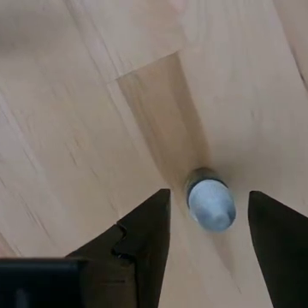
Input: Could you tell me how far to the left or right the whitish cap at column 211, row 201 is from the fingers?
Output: Left: 0.1 in.
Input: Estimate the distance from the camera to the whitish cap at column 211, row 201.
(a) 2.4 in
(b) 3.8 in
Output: (b)
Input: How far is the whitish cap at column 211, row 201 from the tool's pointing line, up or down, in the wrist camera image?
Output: Up: 0.3 in.
